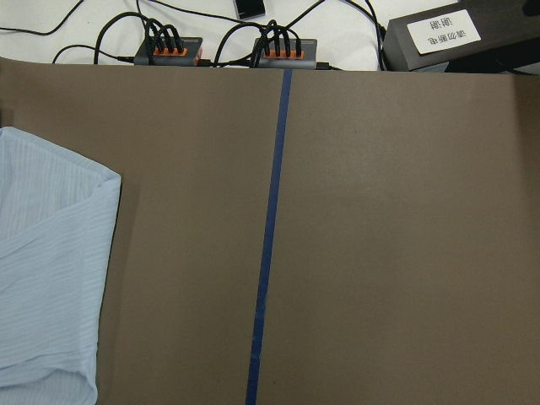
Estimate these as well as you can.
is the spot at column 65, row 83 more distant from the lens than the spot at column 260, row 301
Yep.
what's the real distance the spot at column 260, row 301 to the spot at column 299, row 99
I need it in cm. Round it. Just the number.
23
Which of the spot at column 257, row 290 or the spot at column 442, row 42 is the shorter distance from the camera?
spot at column 257, row 290
